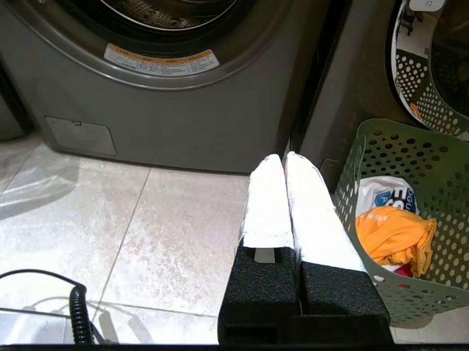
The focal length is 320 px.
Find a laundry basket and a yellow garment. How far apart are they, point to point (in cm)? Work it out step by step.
Laundry basket: at (398, 150), depth ~ 75.9 cm
Yellow garment: at (394, 232), depth ~ 71.6 cm
Offset in the image plane ~ 19.2 cm
Depth offset = 75.9 - 71.6 = 4.3 cm
Distance = sqrt(offset in the image plane**2 + depth offset**2) = sqrt(19.2**2 + 4.3**2) = 19.7 cm
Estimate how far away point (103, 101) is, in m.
0.74
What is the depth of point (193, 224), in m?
0.83
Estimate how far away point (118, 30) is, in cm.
66.5
